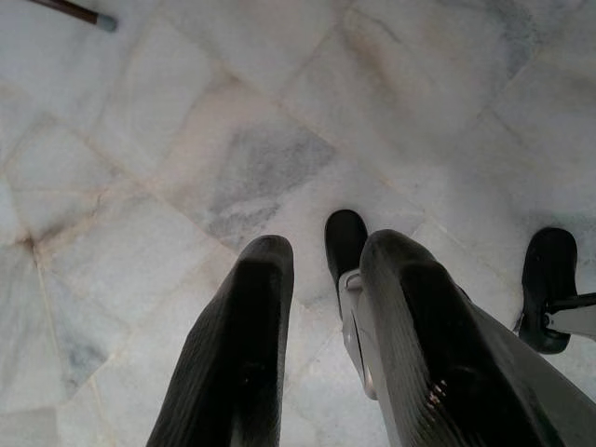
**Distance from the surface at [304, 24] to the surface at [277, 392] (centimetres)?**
70 centimetres or so.

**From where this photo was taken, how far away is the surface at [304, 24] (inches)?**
It's roughly 26 inches from the lens.

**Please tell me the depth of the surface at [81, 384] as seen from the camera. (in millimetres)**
It's 729 millimetres away.

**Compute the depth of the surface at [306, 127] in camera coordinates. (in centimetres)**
66 centimetres.

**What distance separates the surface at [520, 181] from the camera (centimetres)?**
Close to 63 centimetres.

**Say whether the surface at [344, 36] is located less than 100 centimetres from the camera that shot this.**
yep

